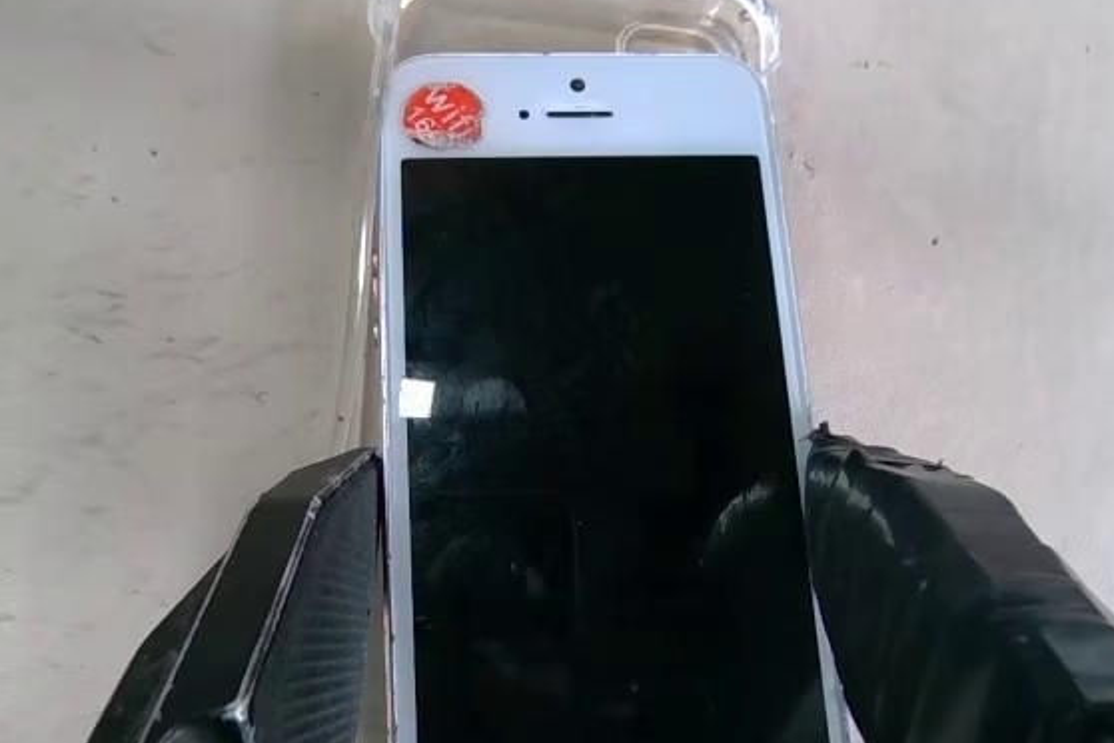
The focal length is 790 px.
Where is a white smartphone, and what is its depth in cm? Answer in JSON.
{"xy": [617, 708], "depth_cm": 9.4}
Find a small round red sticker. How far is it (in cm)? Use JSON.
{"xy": [440, 112], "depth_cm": 11.3}
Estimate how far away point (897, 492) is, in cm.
7.8
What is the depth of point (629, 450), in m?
0.101
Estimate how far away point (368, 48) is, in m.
0.115
